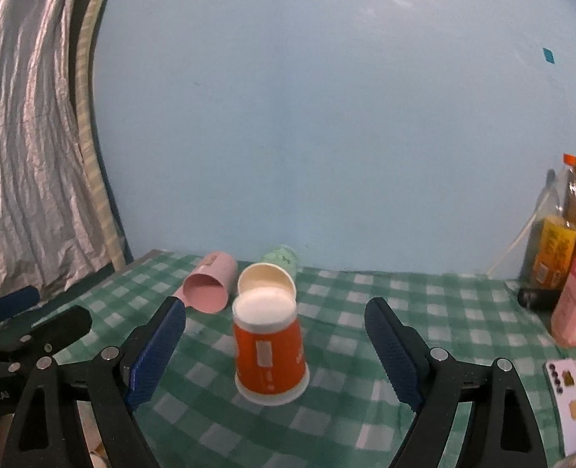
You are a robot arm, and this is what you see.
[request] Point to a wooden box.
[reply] This image doesn't seem to have a wooden box in it.
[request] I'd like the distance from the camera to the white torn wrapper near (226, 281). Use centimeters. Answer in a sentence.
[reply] I don't see any white torn wrapper in this image.
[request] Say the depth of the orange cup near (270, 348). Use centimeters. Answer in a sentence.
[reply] Seen from the camera, the orange cup near (270, 348) lies at a depth of 21.0 centimeters.
